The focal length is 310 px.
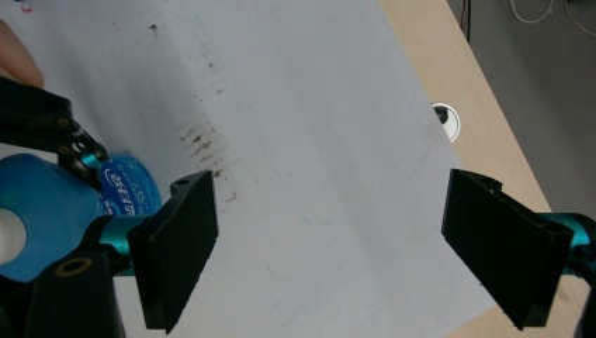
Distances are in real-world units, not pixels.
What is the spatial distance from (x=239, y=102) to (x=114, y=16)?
0.557 ft

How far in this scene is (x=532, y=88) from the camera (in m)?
1.104

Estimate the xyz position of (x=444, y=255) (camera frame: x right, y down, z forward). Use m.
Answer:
(0.183, 0.108, 0.378)

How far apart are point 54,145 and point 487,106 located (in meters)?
0.462

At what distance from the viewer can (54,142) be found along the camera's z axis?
19.8cm

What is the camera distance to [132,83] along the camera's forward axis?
0.347 meters

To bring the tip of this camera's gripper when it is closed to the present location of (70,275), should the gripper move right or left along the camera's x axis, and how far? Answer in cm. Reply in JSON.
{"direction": "left", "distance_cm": 5.1}

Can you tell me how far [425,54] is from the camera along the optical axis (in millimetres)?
391

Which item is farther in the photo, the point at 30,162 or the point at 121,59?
the point at 121,59

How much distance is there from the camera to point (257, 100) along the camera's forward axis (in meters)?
0.357

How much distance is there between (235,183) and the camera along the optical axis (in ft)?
1.173

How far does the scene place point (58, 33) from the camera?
34.0 cm

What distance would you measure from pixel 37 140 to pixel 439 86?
41.3 cm

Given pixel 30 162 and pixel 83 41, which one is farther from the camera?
pixel 83 41

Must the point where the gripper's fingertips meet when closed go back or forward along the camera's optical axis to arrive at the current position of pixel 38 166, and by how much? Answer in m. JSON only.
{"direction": "forward", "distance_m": 0.084}

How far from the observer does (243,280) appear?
1.185ft

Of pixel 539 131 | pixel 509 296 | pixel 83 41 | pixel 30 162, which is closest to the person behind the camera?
pixel 509 296

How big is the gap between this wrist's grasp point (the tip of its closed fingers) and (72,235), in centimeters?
18.2

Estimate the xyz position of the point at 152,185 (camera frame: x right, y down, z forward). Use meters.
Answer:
(-0.160, 0.018, 0.336)

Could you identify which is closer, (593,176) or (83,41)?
(83,41)

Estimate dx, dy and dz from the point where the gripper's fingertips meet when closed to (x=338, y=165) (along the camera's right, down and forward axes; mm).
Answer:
(39, -10, 254)

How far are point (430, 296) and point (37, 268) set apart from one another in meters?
0.391

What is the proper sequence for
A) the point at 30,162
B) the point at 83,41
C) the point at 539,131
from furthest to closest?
the point at 539,131 → the point at 83,41 → the point at 30,162

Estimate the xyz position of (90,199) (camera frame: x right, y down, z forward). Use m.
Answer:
(-0.151, 0.022, 0.221)

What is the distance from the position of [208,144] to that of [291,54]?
0.470ft

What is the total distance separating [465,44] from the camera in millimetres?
395

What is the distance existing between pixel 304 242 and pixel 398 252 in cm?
11.7
